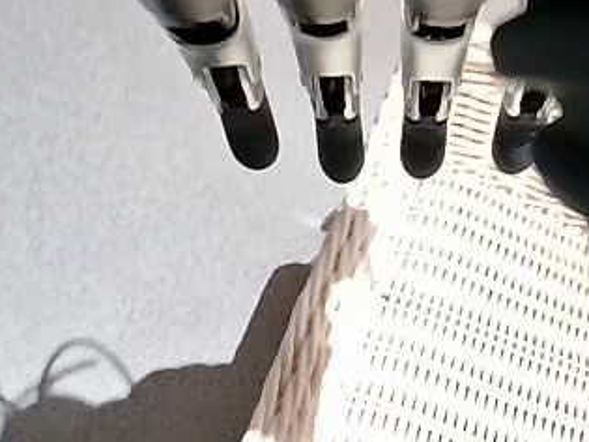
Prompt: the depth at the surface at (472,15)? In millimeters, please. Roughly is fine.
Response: about 109 millimeters

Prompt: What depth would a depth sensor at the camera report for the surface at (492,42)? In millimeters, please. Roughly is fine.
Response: about 60 millimeters

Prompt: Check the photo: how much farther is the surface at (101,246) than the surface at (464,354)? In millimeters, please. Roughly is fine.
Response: about 211 millimeters

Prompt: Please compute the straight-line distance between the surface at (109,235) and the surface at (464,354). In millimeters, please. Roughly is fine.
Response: about 328 millimeters

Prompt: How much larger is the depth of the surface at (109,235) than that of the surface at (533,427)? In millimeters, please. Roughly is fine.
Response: about 233 millimeters

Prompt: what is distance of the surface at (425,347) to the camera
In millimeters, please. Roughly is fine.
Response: about 296 millimeters

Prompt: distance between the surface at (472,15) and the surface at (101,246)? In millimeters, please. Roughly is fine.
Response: about 442 millimeters

